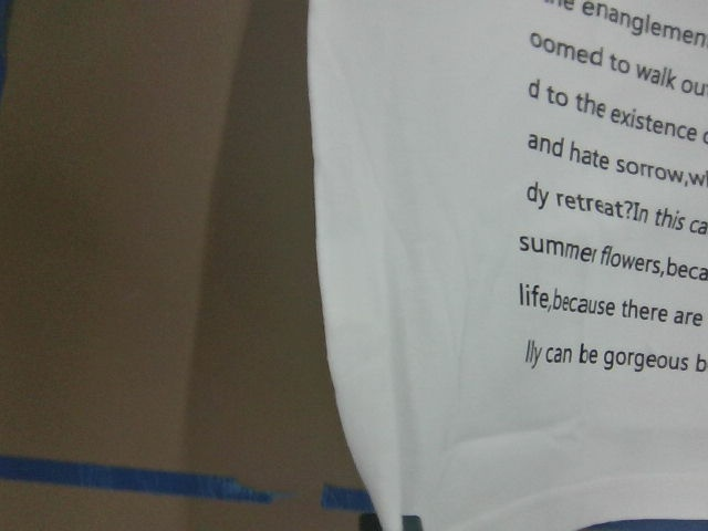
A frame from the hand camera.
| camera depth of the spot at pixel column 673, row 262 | 24.1 cm |
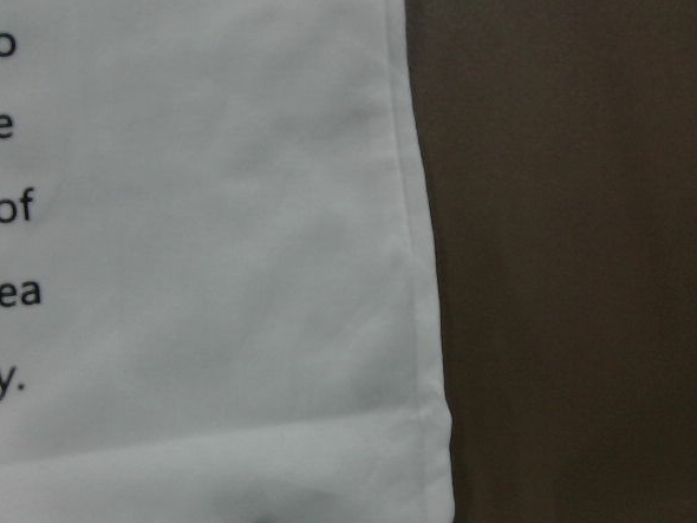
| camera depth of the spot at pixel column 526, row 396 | 15.4 cm |
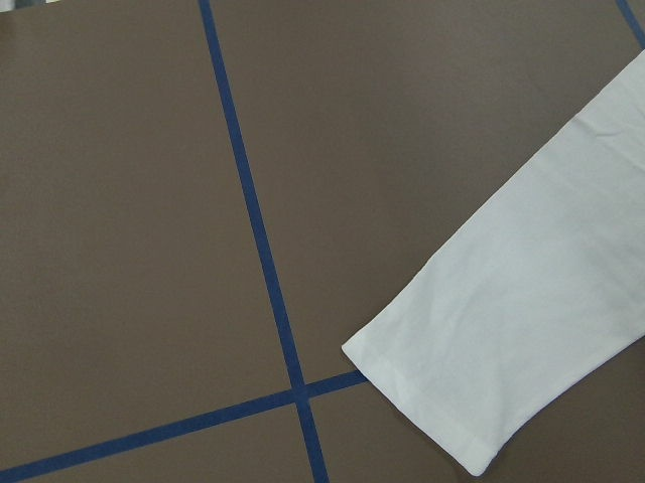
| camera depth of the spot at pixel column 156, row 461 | 32.4 cm |
